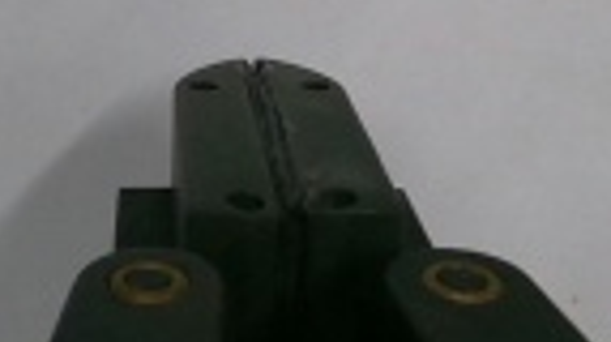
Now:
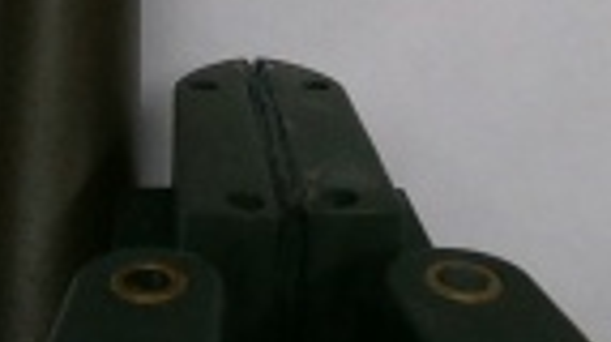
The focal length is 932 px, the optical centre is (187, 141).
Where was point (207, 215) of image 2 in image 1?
on the gripper
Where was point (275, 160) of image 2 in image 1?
on the gripper
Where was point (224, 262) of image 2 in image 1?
on the gripper
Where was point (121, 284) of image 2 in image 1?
on the gripper
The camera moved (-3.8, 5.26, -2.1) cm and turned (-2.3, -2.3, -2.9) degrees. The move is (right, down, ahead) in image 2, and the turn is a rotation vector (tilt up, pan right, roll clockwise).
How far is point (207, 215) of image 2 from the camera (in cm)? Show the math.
In image 1: it moves with the camera, so can't triangulate
Depth by eye ≈ 7.7 cm
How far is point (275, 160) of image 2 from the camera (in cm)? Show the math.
In image 1: it moves with the camera, so can't triangulate
Depth by eye ≈ 8.6 cm
